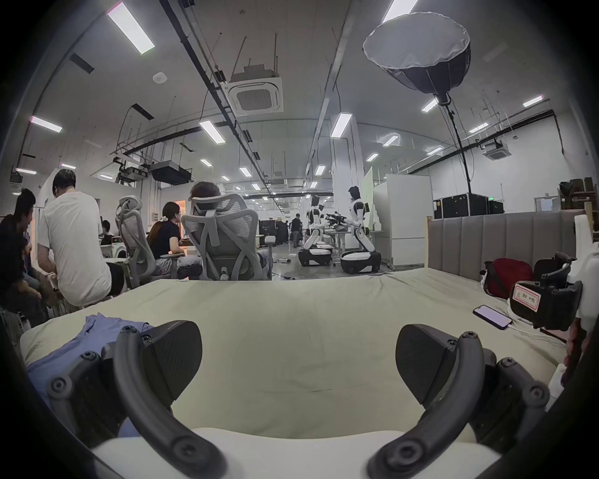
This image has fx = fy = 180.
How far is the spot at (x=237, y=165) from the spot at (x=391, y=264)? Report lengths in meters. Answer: 7.011 m
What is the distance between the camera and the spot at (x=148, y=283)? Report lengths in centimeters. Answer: 87.3 cm
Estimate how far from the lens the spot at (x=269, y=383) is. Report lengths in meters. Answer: 0.276 m
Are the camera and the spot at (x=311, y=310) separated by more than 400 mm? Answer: Yes
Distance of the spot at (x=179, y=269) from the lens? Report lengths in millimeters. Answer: 1360 mm
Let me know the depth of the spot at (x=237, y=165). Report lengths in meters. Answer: 7.022 m
